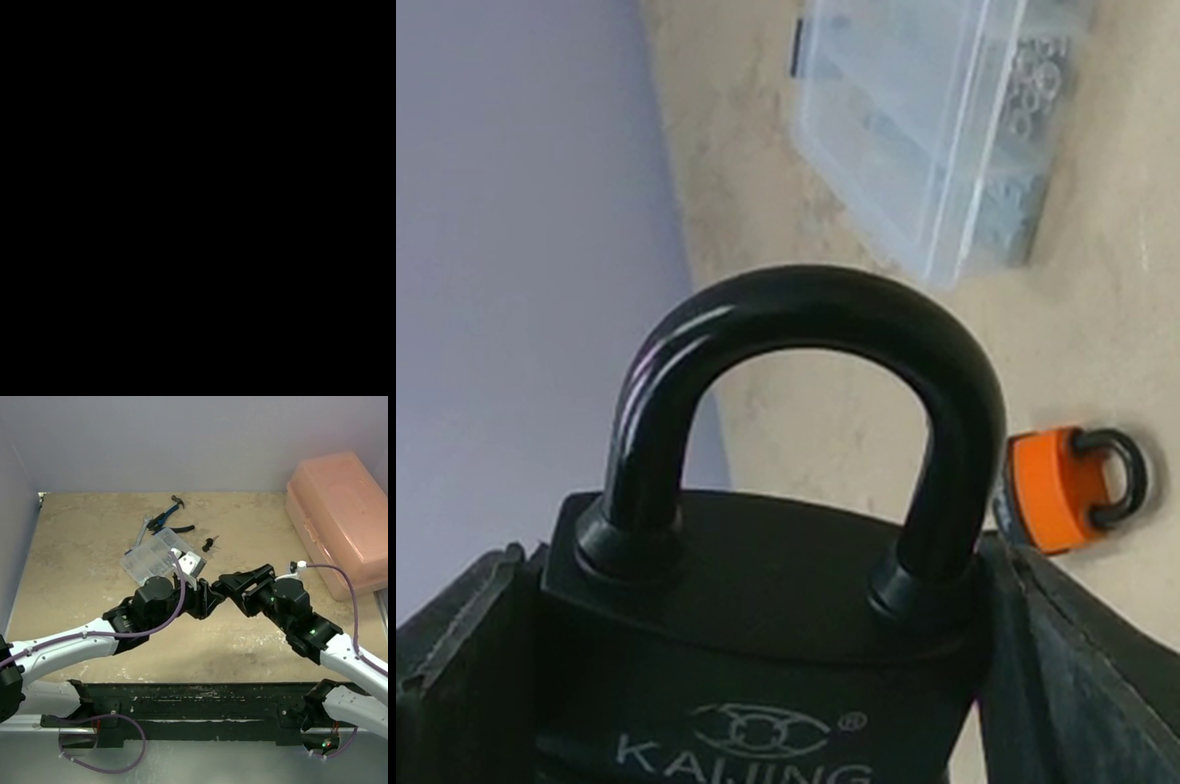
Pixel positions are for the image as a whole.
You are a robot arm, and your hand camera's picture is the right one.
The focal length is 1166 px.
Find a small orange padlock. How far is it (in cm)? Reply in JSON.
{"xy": [1058, 485], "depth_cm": 40.3}
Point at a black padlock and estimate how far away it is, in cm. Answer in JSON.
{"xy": [753, 675], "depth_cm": 12.9}
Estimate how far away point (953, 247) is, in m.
0.41
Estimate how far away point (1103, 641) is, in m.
0.10
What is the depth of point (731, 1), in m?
0.69
